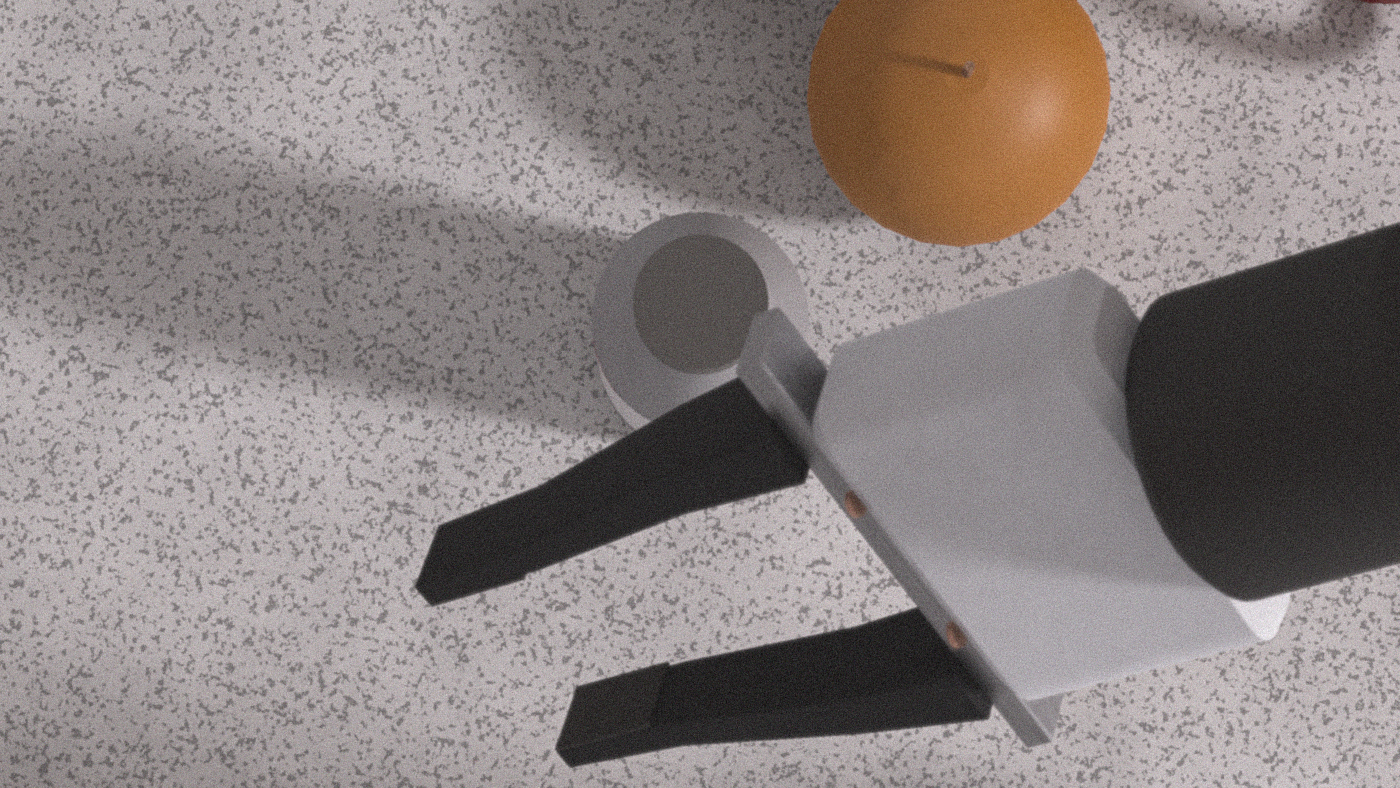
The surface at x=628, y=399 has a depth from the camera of 1005 mm.
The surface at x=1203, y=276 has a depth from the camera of 1099 mm.
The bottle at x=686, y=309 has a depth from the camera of 967 mm.
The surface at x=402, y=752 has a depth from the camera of 1088 mm.
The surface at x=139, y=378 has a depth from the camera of 1096 mm.
